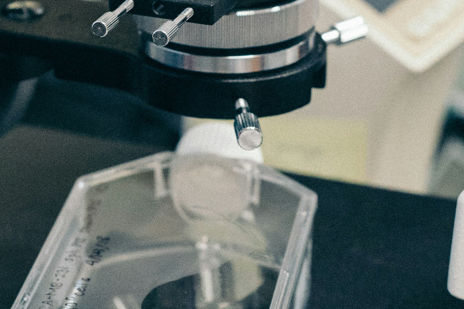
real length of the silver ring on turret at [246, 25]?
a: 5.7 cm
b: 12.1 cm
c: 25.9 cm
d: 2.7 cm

a: 5.7 cm

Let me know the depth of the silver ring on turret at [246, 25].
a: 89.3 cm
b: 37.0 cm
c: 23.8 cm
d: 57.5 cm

d: 57.5 cm

